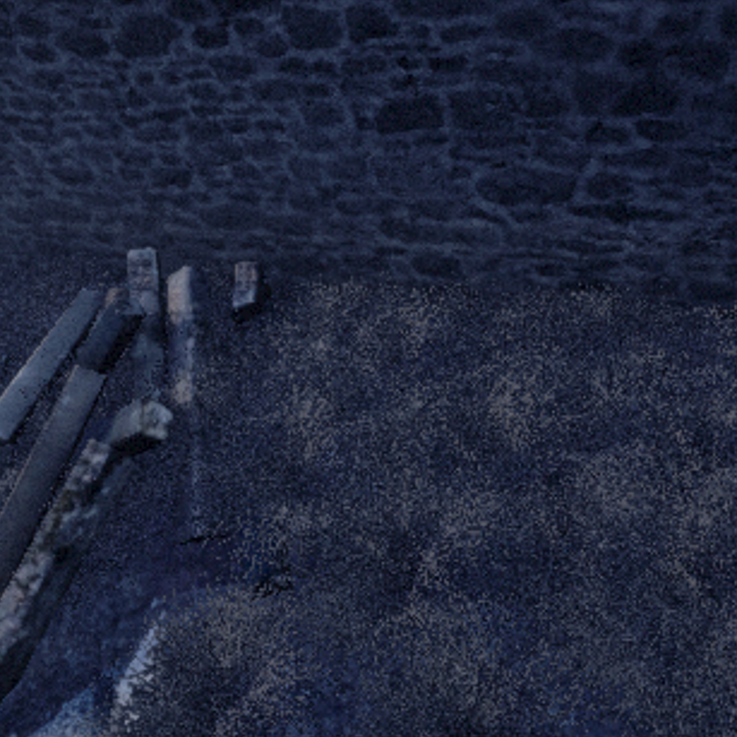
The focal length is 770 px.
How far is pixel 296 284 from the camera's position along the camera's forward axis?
5.82 m

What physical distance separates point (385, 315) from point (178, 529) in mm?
1839

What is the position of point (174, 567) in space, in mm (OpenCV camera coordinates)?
(-1151, 1150, 4818)

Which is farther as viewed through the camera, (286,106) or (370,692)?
(286,106)

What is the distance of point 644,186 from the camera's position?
4054 mm

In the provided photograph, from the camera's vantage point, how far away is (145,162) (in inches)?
208

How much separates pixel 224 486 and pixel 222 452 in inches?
9.6

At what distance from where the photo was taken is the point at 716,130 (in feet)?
12.0

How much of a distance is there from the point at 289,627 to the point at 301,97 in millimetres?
2894

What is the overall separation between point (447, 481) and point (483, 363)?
0.95 meters

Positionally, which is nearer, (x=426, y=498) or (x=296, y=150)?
(x=426, y=498)

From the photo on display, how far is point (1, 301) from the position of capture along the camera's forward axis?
621 cm

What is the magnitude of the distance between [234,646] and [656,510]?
7.33ft

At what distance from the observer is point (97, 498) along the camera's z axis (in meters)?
4.62

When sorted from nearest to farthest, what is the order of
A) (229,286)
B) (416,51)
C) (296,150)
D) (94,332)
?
(416,51) → (296,150) → (94,332) → (229,286)

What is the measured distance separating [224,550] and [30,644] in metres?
1.12

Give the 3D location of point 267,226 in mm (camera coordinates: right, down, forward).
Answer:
(-712, -1030, 5402)

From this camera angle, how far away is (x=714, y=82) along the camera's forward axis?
3455mm

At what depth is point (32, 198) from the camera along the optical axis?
20.0 feet

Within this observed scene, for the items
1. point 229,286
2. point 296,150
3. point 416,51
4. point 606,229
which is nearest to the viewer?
point 416,51

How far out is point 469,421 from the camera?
4.40m

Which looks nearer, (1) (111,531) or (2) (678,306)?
(2) (678,306)

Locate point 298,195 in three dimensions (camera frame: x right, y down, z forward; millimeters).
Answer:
(-461, -1173, 5039)
